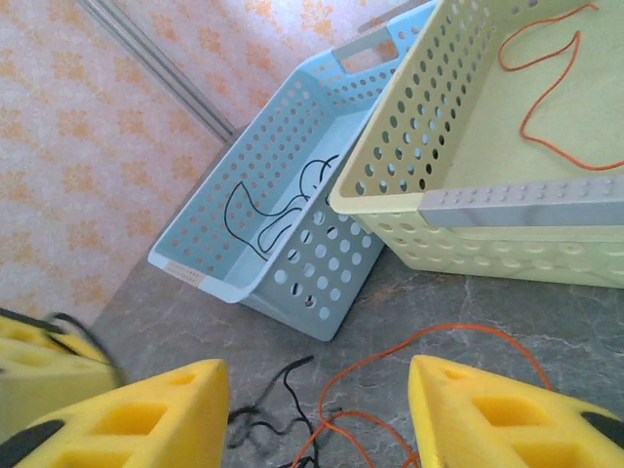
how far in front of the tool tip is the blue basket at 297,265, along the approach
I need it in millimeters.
The blue basket at 297,265: 133 millimeters.
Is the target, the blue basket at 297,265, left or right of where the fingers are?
left
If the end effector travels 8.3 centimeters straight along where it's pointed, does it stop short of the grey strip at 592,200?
no
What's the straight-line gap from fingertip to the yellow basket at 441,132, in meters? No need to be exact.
0.24 meters.
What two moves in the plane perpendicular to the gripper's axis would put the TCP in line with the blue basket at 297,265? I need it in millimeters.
Go 11 millimeters left and 49 millimeters down.
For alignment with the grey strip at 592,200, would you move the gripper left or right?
From what I can see, right.
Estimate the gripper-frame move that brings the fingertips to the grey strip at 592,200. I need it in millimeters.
Shift 86 millimeters right, 29 millimeters up and 42 millimeters forward.
